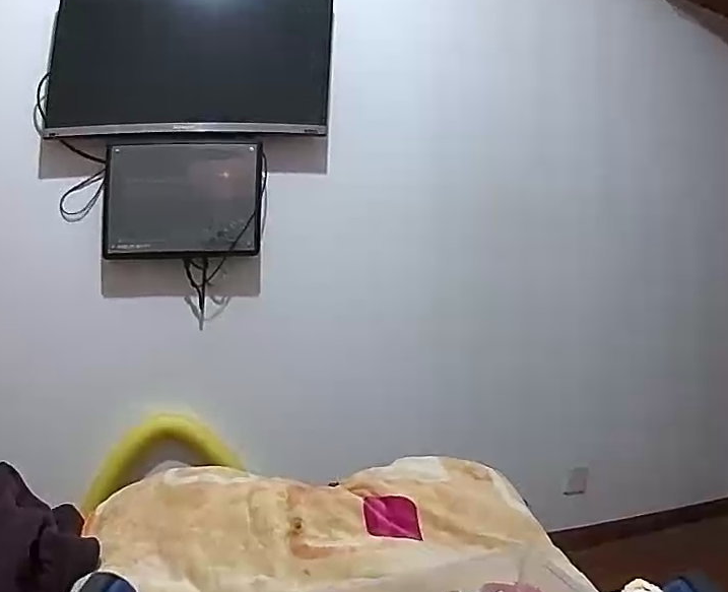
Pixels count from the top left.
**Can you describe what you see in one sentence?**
A black TV hangs on a plain white wall above a smaller dark panel with dangling cables, with a beige patterned blanket, a dark cloth and a yellow curved object below.

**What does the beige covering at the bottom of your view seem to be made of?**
Soft, plush fabric.

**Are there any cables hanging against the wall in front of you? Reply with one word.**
Yes

**Depth to the point at x=193, y=56, please. Round it. Say it as you would aloud.**
One hundred forty-nine centimetres.

